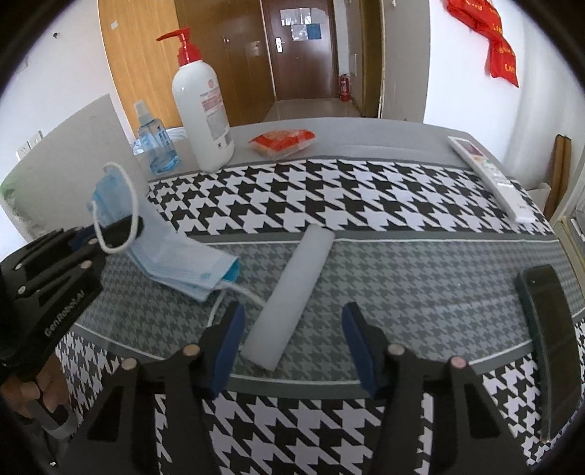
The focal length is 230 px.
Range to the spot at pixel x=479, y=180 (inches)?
8.4
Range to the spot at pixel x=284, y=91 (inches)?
115.2
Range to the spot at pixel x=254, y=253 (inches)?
6.8
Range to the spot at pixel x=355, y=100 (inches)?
98.5
